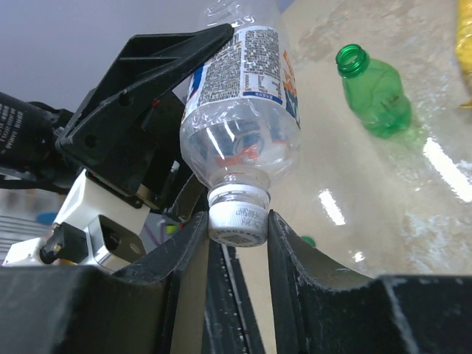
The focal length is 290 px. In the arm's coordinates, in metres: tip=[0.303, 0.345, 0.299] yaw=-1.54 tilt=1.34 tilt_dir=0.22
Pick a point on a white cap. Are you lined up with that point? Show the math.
White cap: pixel (237, 223)
Going straight down, the gripper lands at: (239, 216)
Offset right in the image ≈ 0.009 m
Offset up in the image ≈ -0.007 m
Image right, in the arm's axes = (cos(yaw), sin(yaw)) = (cos(-1.54), sin(-1.54)) = (0.031, -1.000)
Image up, in the arm's axes = (-sin(yaw), cos(yaw)) = (1.000, 0.031)
Move = offset right × image right + offset up × image up = 0.009 × (0.031, -1.000) + (-0.007) × (1.000, 0.031) = (-0.007, -0.009) m
Target = tip + move = (0.303, 0.345) + (-0.007, -0.009) = (0.296, 0.336) m
Length of the move = √((-0.007)² + (-0.009)²) = 0.011 m
Lined up (within 0.02 m)? 0.011 < 0.02, so yes
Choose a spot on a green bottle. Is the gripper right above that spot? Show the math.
Green bottle: pixel (374, 94)
Going straight down, the gripper lands at: (239, 216)
Offset right in the image ≈ 0.046 m
Offset up in the image ≈ 0.165 m
Image right, in the arm's axes = (cos(yaw), sin(yaw)) = (cos(-1.54), sin(-1.54)) = (0.031, -1.000)
Image up, in the arm's axes = (-sin(yaw), cos(yaw)) = (1.000, 0.031)
Move = offset right × image right + offset up × image up = 0.046 × (0.031, -1.000) + 0.165 × (1.000, 0.031) = (0.166, -0.041) m
Target = tip + move = (0.303, 0.345) + (0.166, -0.041) = (0.469, 0.304) m
Length of the move = √(0.166² + (-0.041)²) = 0.171 m
Lined up (within 0.02 m)? 0.171 ≥ 0.02, so no
